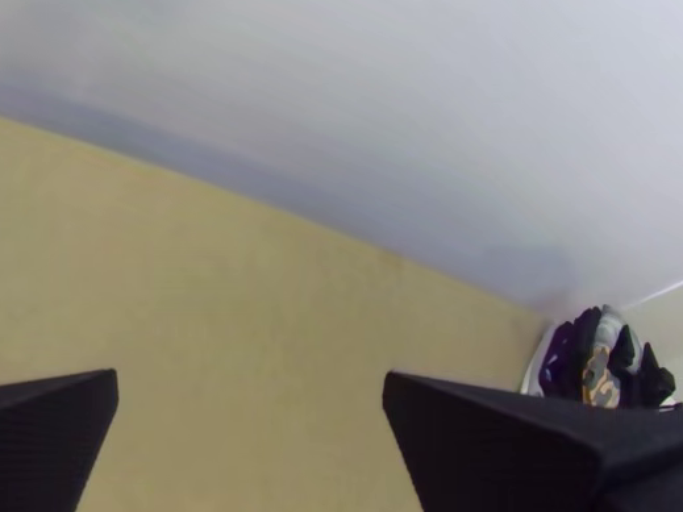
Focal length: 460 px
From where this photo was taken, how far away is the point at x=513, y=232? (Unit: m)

0.817 metres

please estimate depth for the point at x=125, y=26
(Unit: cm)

42.8 centimetres

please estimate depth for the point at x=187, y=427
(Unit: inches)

14.9 inches

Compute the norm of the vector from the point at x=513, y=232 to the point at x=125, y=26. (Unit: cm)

71.8 centimetres

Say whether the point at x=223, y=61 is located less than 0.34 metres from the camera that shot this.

no

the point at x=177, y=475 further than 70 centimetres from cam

no

